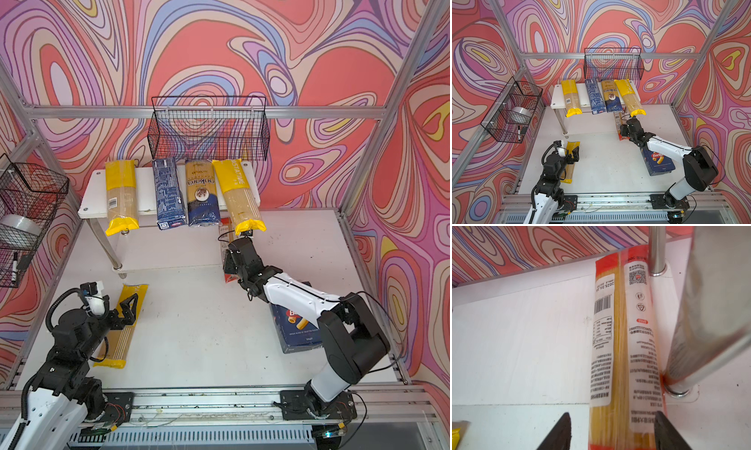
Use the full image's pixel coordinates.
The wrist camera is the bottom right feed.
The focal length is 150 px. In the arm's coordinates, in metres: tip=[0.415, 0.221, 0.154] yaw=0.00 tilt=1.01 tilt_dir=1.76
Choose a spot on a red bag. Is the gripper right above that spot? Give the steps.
Red bag: at (621, 339)
Spot straight below the gripper: (621, 421)
Error right in the picture ≈ 0.003 m
Error up in the picture ≈ 0.072 m
Picture right, in the arm's axes = (cos(yaw), sin(yaw)) = (cos(0.00), sin(0.00)) = (1.000, 0.000)
Picture up, in the arm's axes = (-sin(yaw), cos(yaw)) = (0.000, 1.000)
Move = error right * picture right + error up * picture up = 0.003 * (1.000, 0.000) + 0.072 * (0.000, 1.000) = (0.003, 0.072) m
Goal = tip + move = (0.415, 0.221) + (0.003, 0.072) = (0.418, 0.293) m
Distance to move = sqrt(0.003^2 + 0.072^2) = 0.072 m
Lined up (within 0.02 m)? 0.072 >= 0.02, so no
